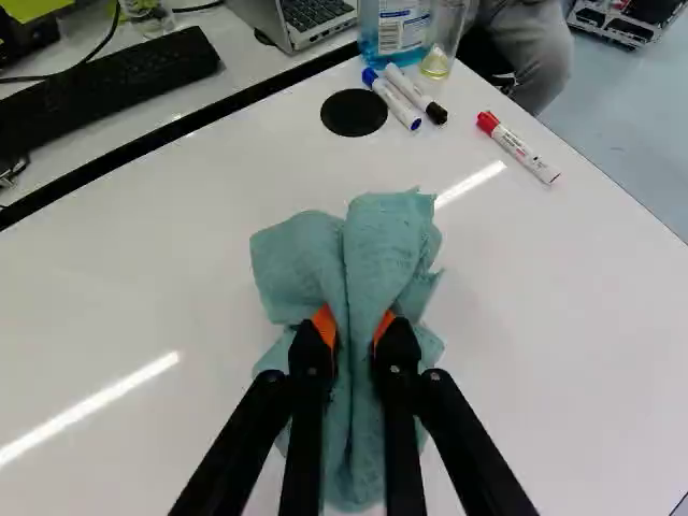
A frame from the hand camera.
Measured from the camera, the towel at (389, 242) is 5.3 inches away.
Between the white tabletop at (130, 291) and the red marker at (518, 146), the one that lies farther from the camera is the red marker.
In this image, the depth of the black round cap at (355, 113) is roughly 13.5 inches.
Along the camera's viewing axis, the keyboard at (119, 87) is 13.0 inches out.
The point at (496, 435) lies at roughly 8.3 inches from the camera.
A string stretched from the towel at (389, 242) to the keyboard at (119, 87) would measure 17.6 inches.
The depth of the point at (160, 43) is 14.5 inches.
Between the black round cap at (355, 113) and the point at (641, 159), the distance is 70.6 inches.
